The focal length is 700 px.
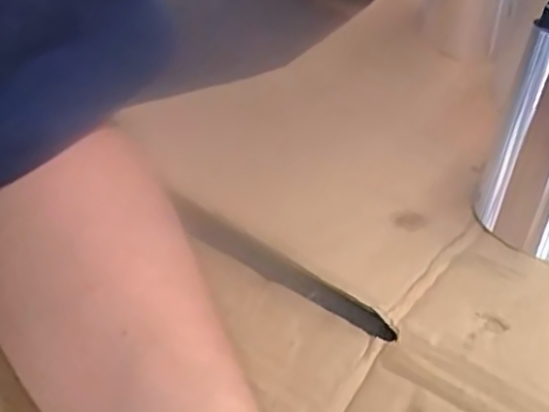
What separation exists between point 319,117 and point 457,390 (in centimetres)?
22.5

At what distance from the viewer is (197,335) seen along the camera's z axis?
0.242 metres

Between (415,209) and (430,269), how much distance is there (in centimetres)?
4.9

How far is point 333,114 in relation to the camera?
0.462 m

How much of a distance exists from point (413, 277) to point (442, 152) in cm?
15.0

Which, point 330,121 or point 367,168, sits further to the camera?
point 330,121

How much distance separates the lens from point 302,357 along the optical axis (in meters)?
0.299

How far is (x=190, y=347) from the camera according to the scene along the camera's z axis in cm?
23.7

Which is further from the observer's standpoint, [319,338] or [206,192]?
[206,192]

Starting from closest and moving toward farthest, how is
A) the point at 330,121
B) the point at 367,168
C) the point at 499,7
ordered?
the point at 367,168 → the point at 330,121 → the point at 499,7

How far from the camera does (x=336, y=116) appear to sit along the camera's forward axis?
461 mm

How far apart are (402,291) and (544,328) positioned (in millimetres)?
65

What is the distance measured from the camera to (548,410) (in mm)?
267

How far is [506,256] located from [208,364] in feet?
0.590

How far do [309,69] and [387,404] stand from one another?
0.290 meters

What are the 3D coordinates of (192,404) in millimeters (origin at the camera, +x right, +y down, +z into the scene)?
(-23, 58, 221)

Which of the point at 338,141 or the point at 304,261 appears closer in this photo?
the point at 304,261

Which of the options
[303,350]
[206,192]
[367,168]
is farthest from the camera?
[367,168]

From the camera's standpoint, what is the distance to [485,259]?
340 mm

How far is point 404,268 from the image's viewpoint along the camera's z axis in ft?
1.061

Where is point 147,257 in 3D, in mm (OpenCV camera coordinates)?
(-43, 18, 262)

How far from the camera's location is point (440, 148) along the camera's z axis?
17.65 inches

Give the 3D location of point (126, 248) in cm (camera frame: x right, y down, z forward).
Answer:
(-5.0, 1.4, 26.1)
